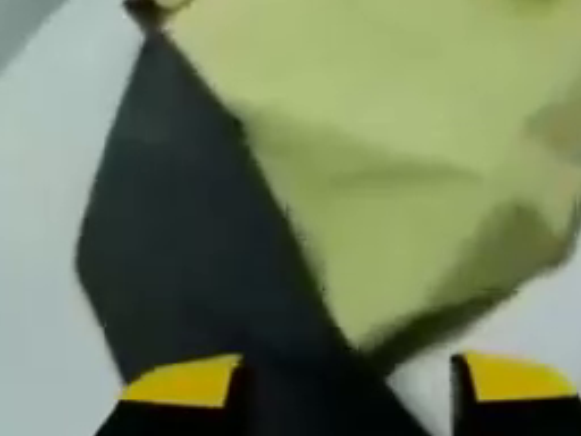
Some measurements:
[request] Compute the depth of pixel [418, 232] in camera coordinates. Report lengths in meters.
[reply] ~0.142 m
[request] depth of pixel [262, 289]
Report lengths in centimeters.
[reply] ~17.3 cm
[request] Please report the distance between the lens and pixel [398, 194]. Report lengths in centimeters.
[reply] ~15.7 cm
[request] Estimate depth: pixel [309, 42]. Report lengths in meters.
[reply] ~0.247 m
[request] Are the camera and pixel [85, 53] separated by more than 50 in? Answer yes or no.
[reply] no
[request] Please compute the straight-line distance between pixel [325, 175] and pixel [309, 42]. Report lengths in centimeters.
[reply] ~10.0 cm
